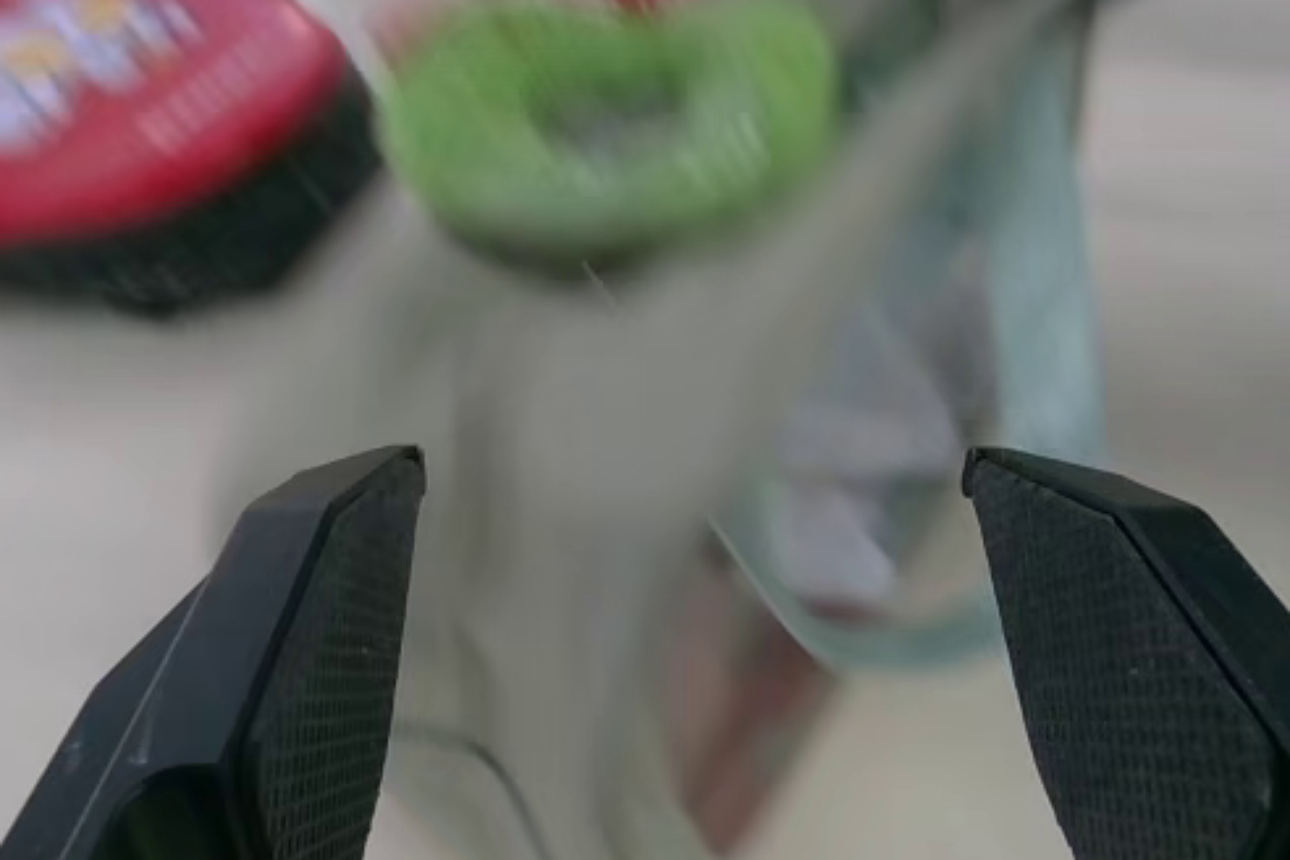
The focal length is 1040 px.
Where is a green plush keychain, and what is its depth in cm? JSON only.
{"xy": [570, 137], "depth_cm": 16.8}
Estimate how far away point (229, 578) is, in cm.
7.2
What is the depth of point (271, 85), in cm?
35.7
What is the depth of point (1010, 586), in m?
0.096
